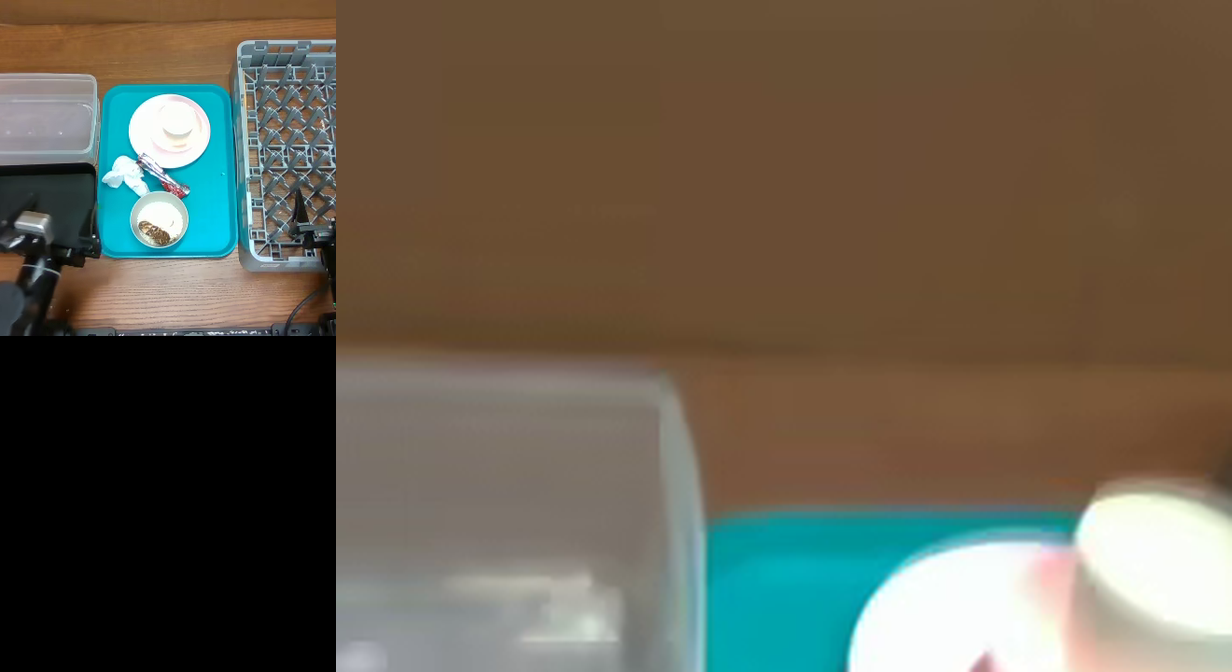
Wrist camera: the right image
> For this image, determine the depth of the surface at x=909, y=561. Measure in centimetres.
I'd estimate 50.6 centimetres.
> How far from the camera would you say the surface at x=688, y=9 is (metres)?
Approximately 0.583 metres.
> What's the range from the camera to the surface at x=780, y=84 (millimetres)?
Its depth is about 607 millimetres.
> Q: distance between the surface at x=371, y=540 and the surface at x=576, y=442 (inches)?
Around 3.7 inches.
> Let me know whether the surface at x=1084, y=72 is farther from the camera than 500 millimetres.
Yes
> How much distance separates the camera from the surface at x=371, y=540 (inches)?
About 17.7 inches.
